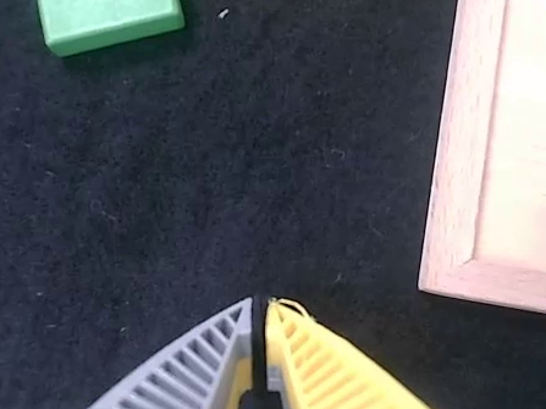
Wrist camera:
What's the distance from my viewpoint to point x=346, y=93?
about 14.6 cm

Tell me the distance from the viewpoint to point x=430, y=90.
about 14.5 cm

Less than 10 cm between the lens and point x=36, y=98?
no

